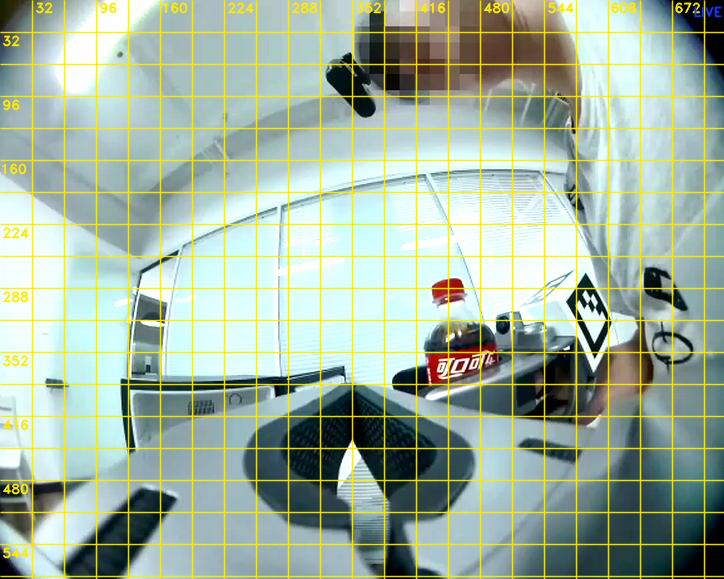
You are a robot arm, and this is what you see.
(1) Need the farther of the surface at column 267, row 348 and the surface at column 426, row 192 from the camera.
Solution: the surface at column 426, row 192
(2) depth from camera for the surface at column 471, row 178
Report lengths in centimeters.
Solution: It's 116.1 centimeters away.
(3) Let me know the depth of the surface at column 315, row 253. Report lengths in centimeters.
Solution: Estimated at 112.2 centimeters.
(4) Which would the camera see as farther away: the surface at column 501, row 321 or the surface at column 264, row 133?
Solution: The more distant is the surface at column 264, row 133.
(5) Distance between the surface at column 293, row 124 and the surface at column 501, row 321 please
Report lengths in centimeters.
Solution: About 234.2 centimeters, straight-line.
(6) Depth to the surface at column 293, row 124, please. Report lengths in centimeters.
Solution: Around 152.1 centimeters.
